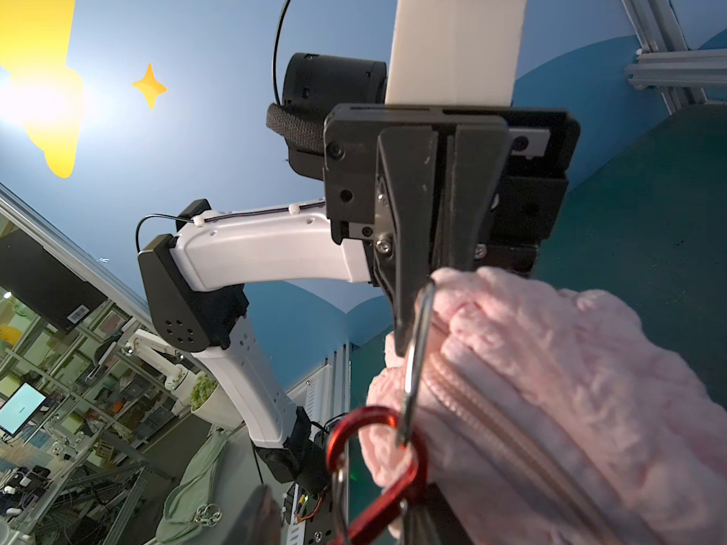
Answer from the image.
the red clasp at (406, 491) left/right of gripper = right
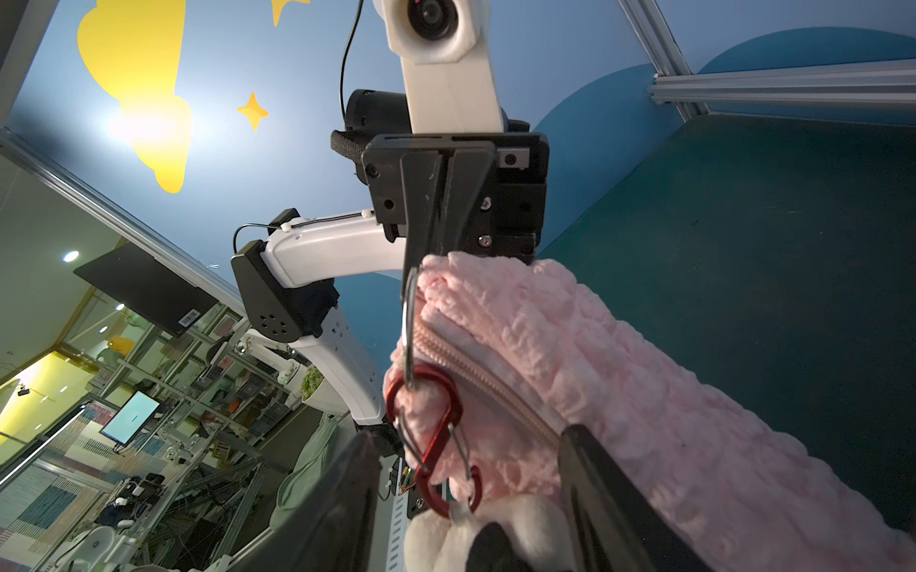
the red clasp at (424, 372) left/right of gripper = left
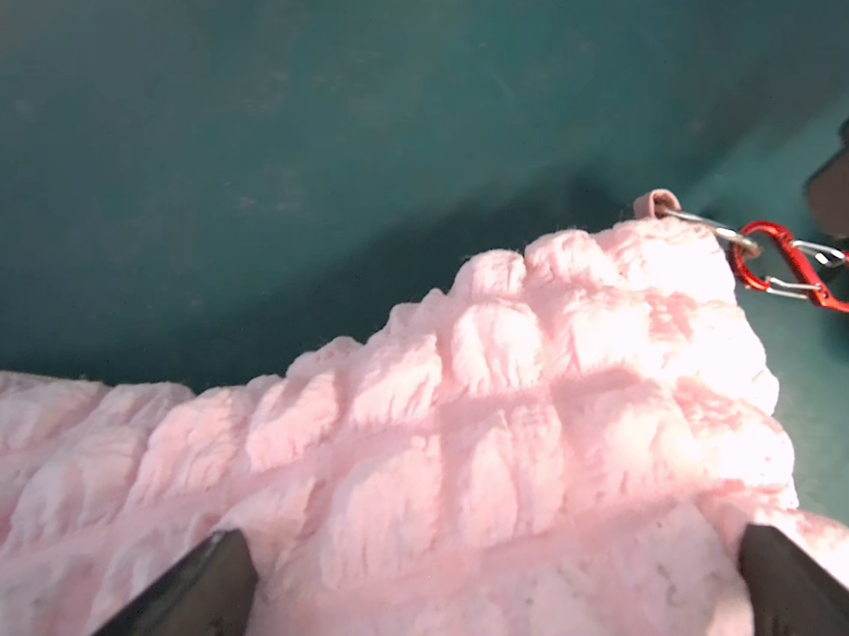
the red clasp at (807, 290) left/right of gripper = right
